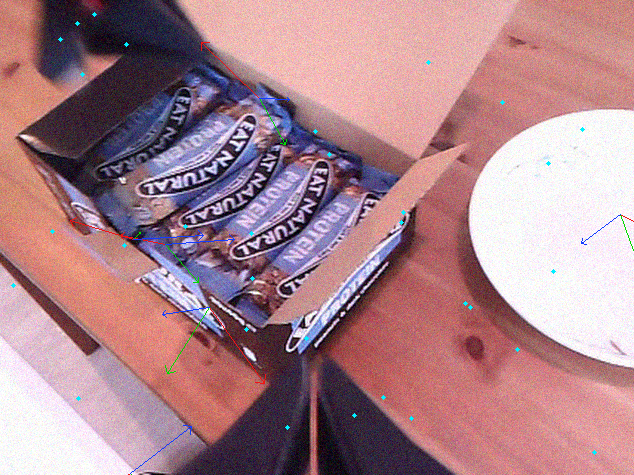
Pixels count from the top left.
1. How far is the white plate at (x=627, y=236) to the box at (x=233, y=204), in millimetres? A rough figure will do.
approx. 258 millimetres
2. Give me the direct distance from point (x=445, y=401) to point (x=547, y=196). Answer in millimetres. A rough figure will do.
approx. 165 millimetres
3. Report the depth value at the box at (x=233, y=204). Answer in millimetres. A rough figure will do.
approx. 431 millimetres
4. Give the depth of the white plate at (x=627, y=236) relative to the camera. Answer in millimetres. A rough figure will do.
approx. 446 millimetres
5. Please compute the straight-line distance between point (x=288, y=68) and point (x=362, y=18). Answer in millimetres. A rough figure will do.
approx. 58 millimetres
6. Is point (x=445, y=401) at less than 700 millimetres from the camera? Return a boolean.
true
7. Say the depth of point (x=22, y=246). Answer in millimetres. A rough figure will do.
approx. 501 millimetres
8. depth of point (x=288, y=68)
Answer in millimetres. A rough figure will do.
approx. 445 millimetres
